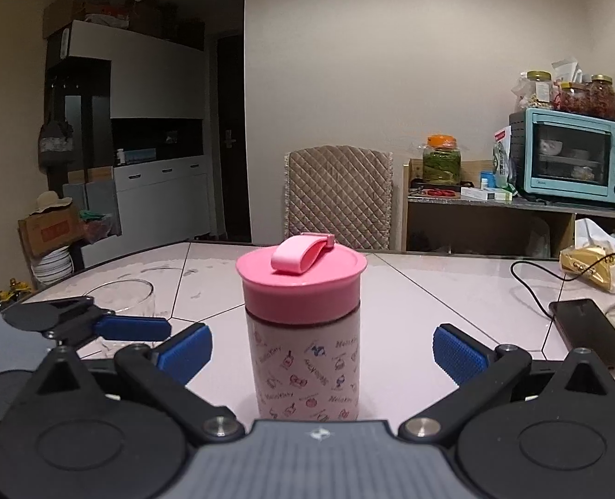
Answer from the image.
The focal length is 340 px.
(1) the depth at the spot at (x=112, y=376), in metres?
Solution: 0.081
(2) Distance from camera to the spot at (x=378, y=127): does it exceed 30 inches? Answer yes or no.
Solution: yes
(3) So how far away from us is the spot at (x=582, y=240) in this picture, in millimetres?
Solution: 505
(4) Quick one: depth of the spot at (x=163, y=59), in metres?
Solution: 2.350
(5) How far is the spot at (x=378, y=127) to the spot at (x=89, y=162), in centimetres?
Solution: 208.7
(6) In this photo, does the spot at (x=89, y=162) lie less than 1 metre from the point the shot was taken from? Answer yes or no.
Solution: no
